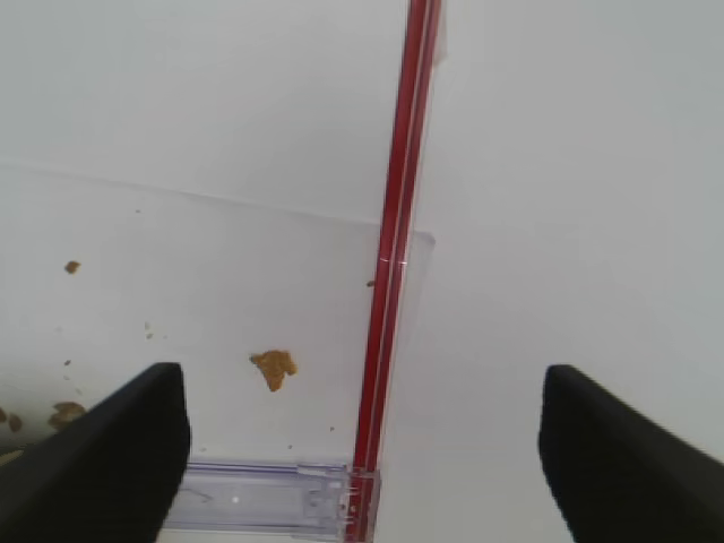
> fingertips—the red strip distance, in cm? Just the number.
13.2
